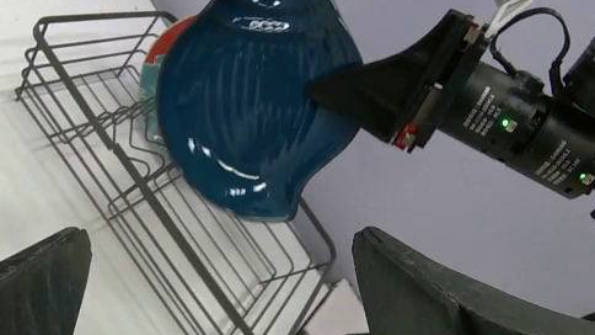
The vertical direction in the picture that takes the rack at (x=237, y=282) to the blue plate at (x=245, y=136) is up.
Camera depth of the rack at (x=237, y=282) relative to the blue plate at (x=245, y=136): farther.
